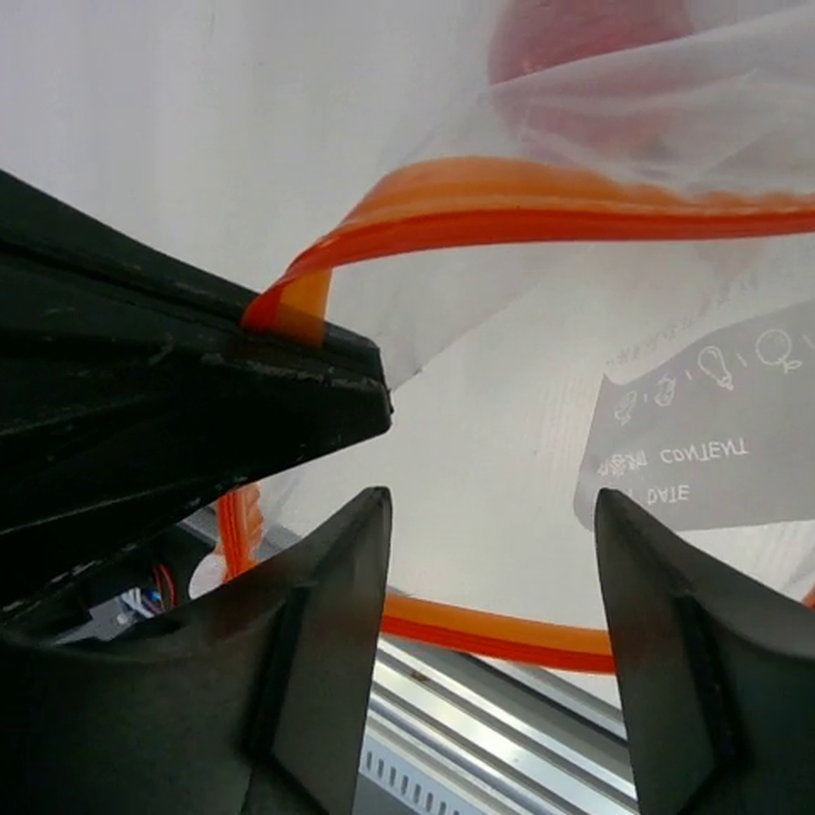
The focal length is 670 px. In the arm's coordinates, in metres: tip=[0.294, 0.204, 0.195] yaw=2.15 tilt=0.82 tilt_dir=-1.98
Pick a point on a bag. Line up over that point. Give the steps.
Bag: at (727, 153)
Spot straight below the gripper: (697, 382)
Error right in the picture ≈ 0.009 m
Error up in the picture ≈ 0.096 m
Picture right, in the arm's axes = (cos(yaw), sin(yaw)) = (cos(2.15), sin(2.15)) = (-0.547, 0.837)
Picture up, in the arm's axes = (-sin(yaw), cos(yaw)) = (-0.837, -0.547)
Move = error right × picture right + error up × picture up = 0.009 × (-0.547, 0.837) + 0.096 × (-0.837, -0.547) = (-0.085, -0.045) m
Goal = tip + move = (0.294, 0.204) + (-0.085, -0.045) = (0.209, 0.159) m
Length of the move = √((-0.085)² + (-0.045)²) = 0.096 m
Lined up before the move (within 0.02 m)? 0.096 ≥ 0.02, so no
